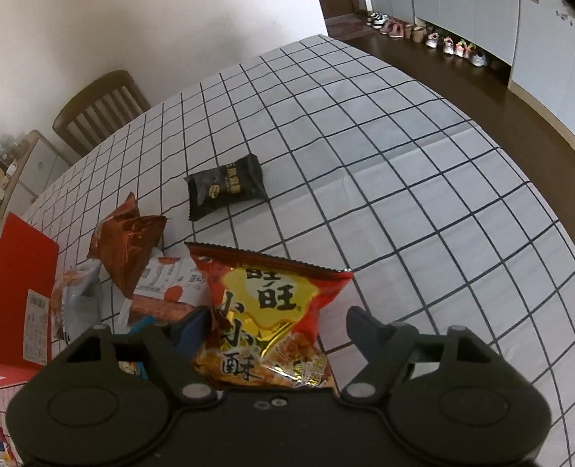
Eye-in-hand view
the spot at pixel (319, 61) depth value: 35.2 centimeters
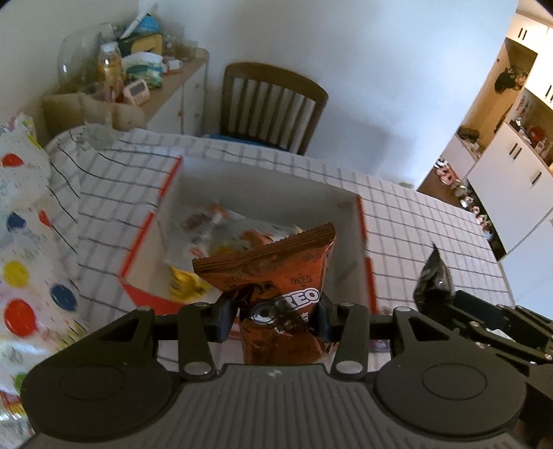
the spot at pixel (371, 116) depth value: 106.3 centimeters
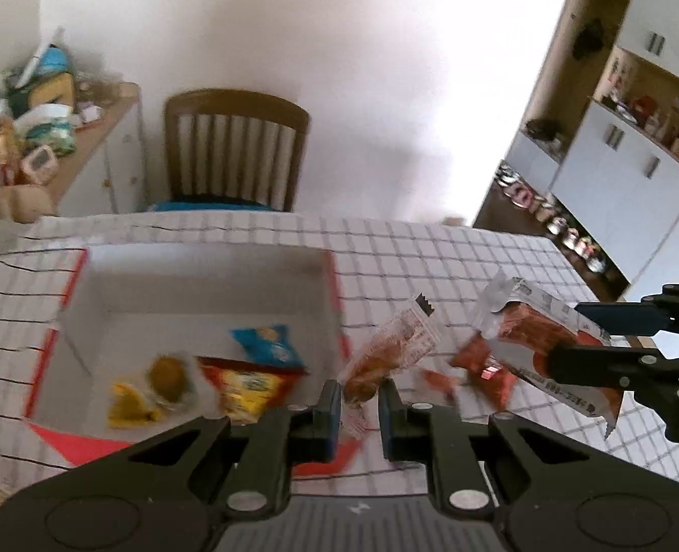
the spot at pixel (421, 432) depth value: 8.9 centimeters
